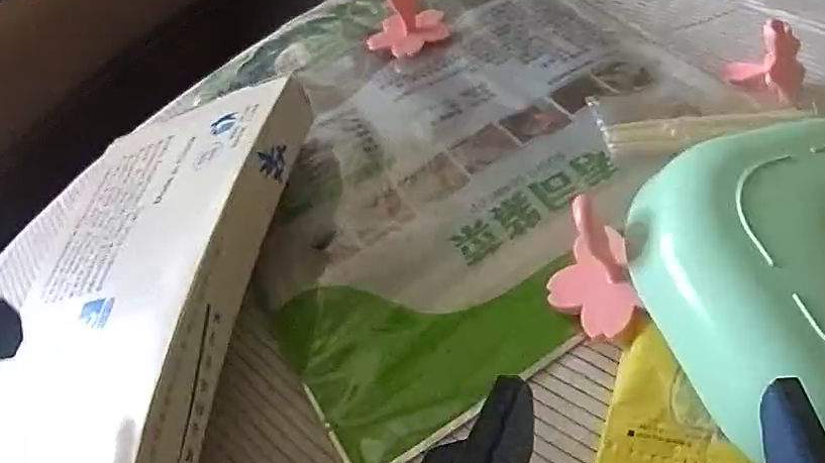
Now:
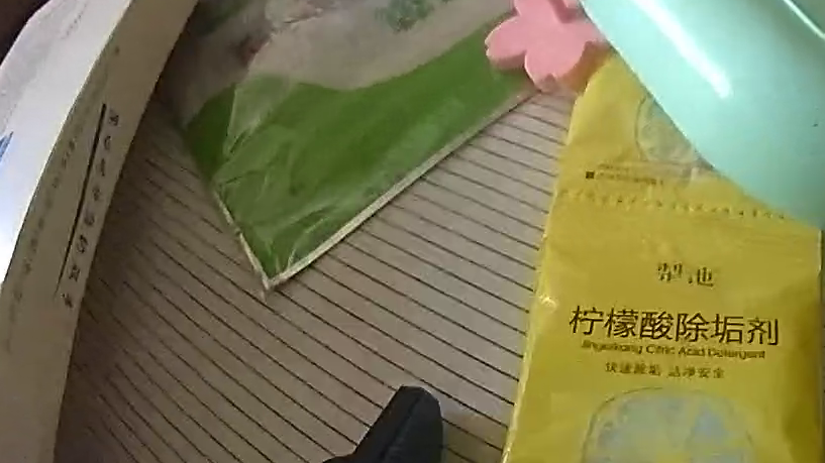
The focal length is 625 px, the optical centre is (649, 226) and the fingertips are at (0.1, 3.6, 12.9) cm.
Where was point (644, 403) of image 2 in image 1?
out of view
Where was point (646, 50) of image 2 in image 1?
[683, 334]
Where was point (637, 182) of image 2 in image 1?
[669, 442]
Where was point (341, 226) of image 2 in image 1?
[422, 439]
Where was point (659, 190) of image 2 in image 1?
[686, 450]
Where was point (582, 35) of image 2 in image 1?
[630, 299]
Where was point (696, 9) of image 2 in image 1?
[726, 304]
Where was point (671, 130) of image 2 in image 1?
[697, 402]
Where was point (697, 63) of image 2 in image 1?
[723, 351]
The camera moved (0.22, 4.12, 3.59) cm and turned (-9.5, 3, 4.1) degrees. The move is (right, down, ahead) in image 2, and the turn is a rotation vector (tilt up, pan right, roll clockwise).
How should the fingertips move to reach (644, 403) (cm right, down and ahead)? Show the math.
Same point in image 1: out of view, so can't triangulate
Estimated depth ≈ 10.8 cm
Right of the camera = (x - centre x) · depth / focal length = (644 - 649) · 10.8 / 625 = -0.1 cm
Down from the camera = (y - centre y) · depth / focal length = (403 - 226) · 10.8 / 625 = 3.1 cm
From the fingertips = (right, down, depth) - fingertips = (-0.1, 3.1, 10.8) - (0.1, 3.6, 12.9) = (-0.2, -0.5, -2.1) cm
Would closing now pinch that exact spot? maybe
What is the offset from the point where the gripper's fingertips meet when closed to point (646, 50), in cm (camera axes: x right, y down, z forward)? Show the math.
Same point in image 1: (683, 334)
Lens distortion: small
With the camera's turn undone = (683, 334) rotated by (9.5, -3, -4.1) degrees = (654, 228)
Disparity in y = 228 - 50 = 178 px
Pixels from centre = 228 - 226 = 2 px
Depth = (focal length · move down - pixels from centre · move ahead) / disparity = (625 · 4.12 - 2 · 3.59) / 178 = (2575 - 7.18) / 178 = 2567.82 / 178 = 14.4 cm
Right of the camera = (x - centre x) · depth / focal length = (646 - 649) · 14.4 / 625 = -0.1 cm
Down from the camera = (y - centre y) · depth / focal length = (50 - 226) · 14.4 / 625 = -4.1 cm
From the fingertips = (right, down, depth) - fingertips = (-0.1, -4.1, 14.4) - (0.1, 3.6, 12.9) = (-0.2, -7.7, 1.5) cm
Would closing now pinch that exact spot? no
